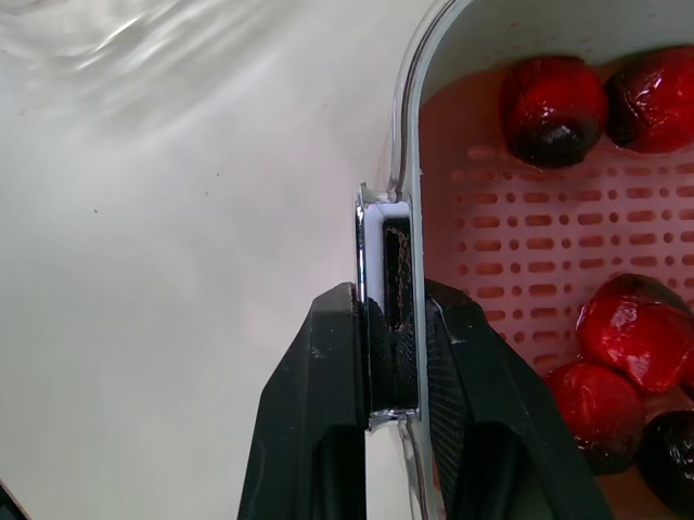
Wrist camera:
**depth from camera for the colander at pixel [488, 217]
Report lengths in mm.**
The depth is 132 mm.

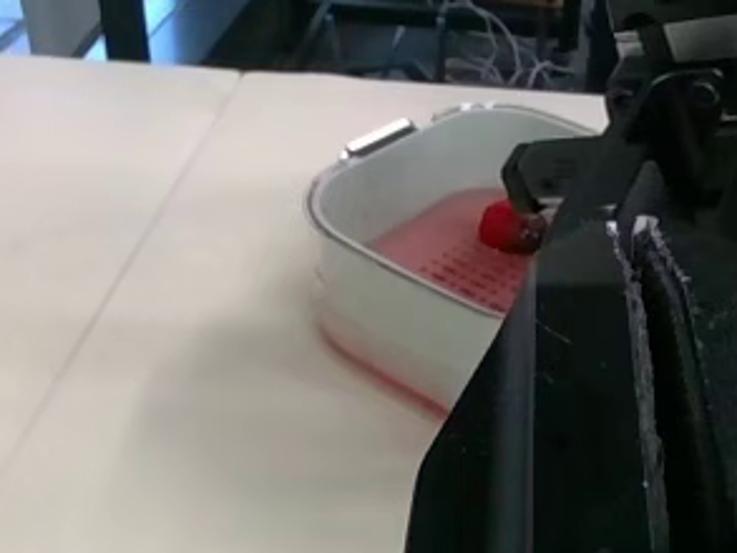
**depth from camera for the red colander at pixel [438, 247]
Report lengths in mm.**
The depth is 465 mm.

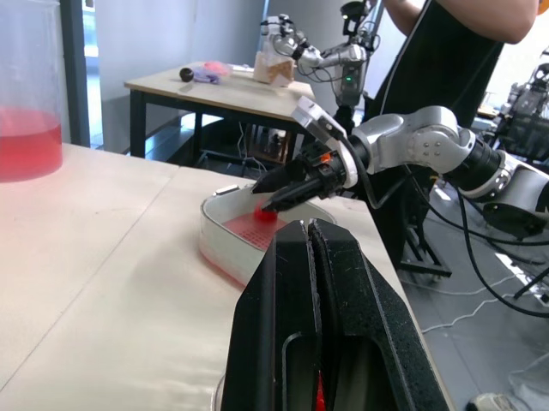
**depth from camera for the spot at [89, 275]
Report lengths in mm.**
The depth is 378 mm.

